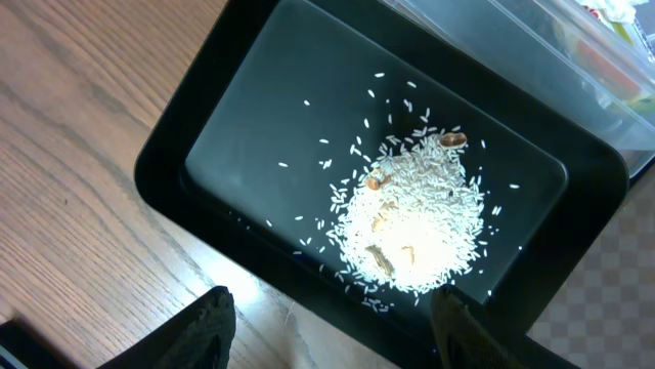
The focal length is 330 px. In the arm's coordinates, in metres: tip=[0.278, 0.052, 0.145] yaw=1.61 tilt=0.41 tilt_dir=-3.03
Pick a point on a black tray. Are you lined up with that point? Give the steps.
Black tray: pixel (212, 180)
Going straight down, the gripper lands at: (334, 220)
Error right in the picture: about -0.094 m
Error up in the picture: about 0.028 m
Picture right, in the arm's axes = (cos(yaw), sin(yaw)) = (cos(1.61), sin(1.61)) = (-0.039, 0.999)
Picture up, in the arm's axes = (-sin(yaw), cos(yaw)) = (-0.999, -0.039)
Move = error right * picture right + error up * picture up = -0.094 * (-0.039, 0.999) + 0.028 * (-0.999, -0.039) = (-0.024, -0.095) m
New position = tip + move = (0.278, 0.052) + (-0.024, -0.095) = (0.254, -0.043) m
Length of the move = sqrt((-0.024)^2 + (-0.095)^2) = 0.098 m
Lined up (within 0.02 m)? 0.098 >= 0.02, so no
